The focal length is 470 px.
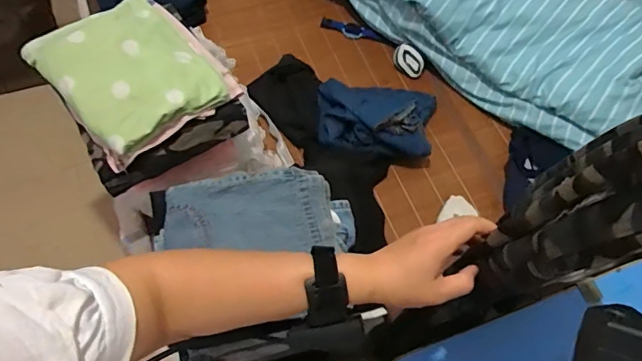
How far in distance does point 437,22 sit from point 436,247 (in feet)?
2.65

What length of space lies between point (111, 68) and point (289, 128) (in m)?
0.42

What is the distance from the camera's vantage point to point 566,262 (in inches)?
11.88

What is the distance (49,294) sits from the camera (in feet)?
0.94

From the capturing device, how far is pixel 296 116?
1.14m

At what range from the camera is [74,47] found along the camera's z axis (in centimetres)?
83.1

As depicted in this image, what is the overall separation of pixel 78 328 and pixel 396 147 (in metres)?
0.84

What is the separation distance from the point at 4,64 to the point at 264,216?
1.48m

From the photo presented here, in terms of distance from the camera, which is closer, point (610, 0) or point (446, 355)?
point (446, 355)

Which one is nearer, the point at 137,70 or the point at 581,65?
the point at 137,70

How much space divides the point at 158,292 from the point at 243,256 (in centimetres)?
7.3

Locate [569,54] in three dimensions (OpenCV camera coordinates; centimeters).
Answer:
(55.9, -28.2, 103.7)

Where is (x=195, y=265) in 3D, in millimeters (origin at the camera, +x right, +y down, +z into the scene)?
(-102, 69, 384)

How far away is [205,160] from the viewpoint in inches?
37.47

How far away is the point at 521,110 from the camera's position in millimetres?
1085

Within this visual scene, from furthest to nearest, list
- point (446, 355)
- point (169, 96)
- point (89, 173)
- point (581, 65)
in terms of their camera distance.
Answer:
point (89, 173) → point (581, 65) → point (169, 96) → point (446, 355)

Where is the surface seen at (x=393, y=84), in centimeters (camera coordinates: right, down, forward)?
(18.9, -24.8, 122.2)

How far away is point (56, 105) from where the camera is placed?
5.594 ft

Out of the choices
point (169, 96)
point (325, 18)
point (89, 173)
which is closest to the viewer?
point (169, 96)

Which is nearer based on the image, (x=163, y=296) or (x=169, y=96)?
(x=163, y=296)

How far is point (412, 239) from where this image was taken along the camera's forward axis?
42.0 centimetres

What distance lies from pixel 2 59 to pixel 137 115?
1.18 meters

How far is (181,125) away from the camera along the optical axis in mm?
813
